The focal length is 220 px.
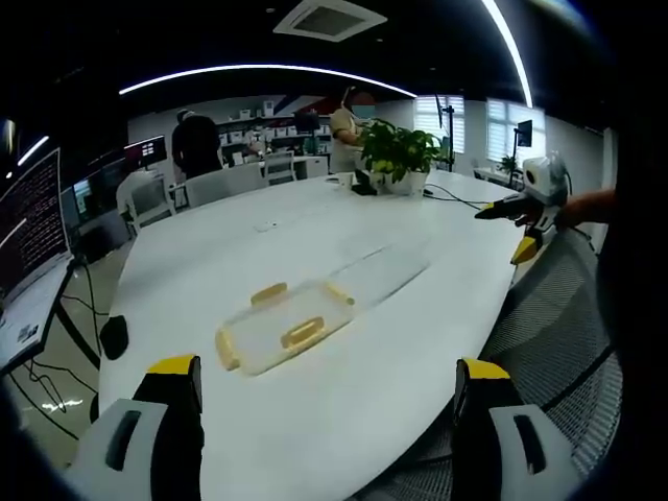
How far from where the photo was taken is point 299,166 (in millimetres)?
3504

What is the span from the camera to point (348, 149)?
163.9 cm

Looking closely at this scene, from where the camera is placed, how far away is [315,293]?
13.93 inches

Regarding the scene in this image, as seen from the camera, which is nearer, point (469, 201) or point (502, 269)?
point (502, 269)

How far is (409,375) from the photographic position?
21.7 centimetres

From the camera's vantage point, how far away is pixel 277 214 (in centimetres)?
72.0

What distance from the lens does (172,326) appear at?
0.28 meters

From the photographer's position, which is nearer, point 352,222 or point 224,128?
point 352,222

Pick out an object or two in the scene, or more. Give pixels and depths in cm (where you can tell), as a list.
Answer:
- big white table (313, 261): 44.4 cm
- clear lid (381, 269)
- yellow latches (303, 332): 24.9 cm
- mesh chair (564, 313)
- clear plastic food container (282, 329)
- green plant (402, 151): 78.2 cm

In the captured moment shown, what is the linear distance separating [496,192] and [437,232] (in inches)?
40.09

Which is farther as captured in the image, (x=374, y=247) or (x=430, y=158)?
(x=430, y=158)

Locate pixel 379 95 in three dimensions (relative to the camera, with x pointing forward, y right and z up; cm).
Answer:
(561.9, 157.2, 525.5)

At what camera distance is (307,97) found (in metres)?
5.30

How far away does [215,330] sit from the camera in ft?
0.93

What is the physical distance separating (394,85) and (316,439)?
6.90 metres

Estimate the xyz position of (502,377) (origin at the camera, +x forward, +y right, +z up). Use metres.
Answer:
(0.067, 0.079, -0.055)

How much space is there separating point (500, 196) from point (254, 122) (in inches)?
234.05

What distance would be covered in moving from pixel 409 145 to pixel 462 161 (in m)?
4.99
